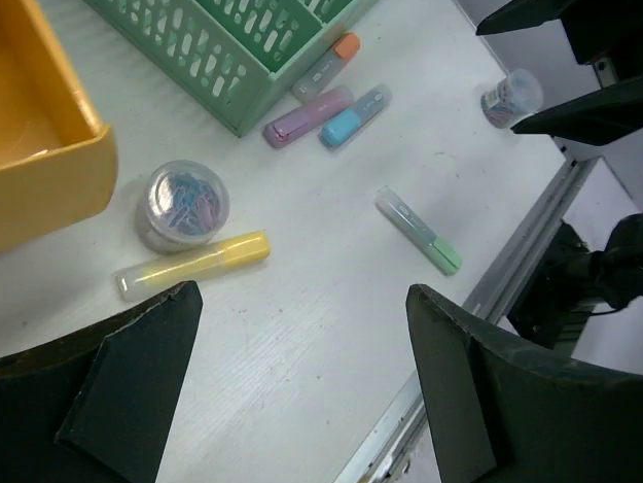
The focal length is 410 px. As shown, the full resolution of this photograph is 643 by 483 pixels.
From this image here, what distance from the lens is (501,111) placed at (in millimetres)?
543

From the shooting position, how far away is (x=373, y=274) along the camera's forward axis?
1.314ft

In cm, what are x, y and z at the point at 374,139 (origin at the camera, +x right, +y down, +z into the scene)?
(5.9, -11.3, 45.1)

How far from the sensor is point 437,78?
53.3 centimetres

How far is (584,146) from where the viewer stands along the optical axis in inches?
26.09

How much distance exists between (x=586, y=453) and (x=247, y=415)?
29.1 cm

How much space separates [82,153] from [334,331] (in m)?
0.265

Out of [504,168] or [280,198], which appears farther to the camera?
[504,168]

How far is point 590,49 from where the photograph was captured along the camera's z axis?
286 millimetres

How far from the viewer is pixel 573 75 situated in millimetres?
618

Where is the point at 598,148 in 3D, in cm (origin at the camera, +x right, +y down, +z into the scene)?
(45.2, -15.1, 66.0)

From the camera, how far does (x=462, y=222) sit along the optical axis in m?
0.479

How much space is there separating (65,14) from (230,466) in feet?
1.251

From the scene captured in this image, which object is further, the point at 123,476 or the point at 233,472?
the point at 233,472

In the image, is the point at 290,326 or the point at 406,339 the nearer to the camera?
the point at 290,326

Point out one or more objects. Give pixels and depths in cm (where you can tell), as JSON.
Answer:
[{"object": "yellow highlighter pen", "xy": [190, 266], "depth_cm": 30.6}, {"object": "open orange plastic drawer", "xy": [37, 150]}, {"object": "green-capped clear marker", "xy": [419, 230]}]

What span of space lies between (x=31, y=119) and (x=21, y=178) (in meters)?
0.089

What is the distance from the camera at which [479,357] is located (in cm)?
8.4
